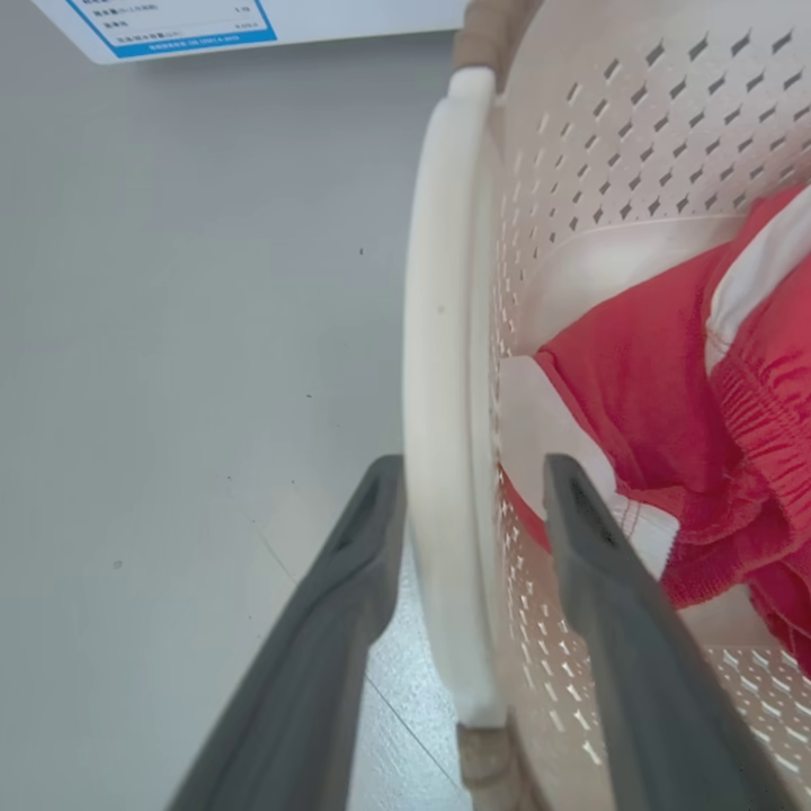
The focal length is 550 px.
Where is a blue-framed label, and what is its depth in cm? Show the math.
Pixel: (133, 37)
Opposite edges: (92, 29), (273, 29)
Size in the image = 273 - 92 = 181 px
Real size ~ 7.3 cm
Distance from the camera = focal length * real size / size in the image = 550 * 7.3 / 181 = 22.2 cm
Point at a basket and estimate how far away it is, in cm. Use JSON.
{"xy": [634, 114], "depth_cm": 17.7}
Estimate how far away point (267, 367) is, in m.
0.263
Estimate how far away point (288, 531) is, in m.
0.261
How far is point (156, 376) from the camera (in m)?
0.263
